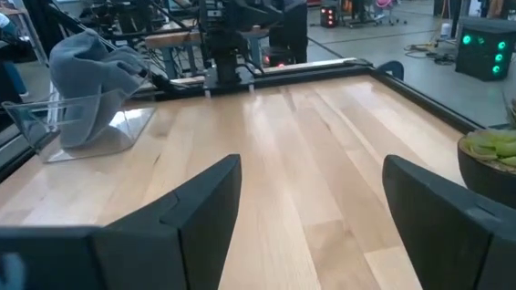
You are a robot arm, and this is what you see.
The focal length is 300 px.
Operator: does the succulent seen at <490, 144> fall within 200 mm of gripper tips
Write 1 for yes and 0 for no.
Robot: 0
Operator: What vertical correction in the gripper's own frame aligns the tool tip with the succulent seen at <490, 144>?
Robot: down 64 mm
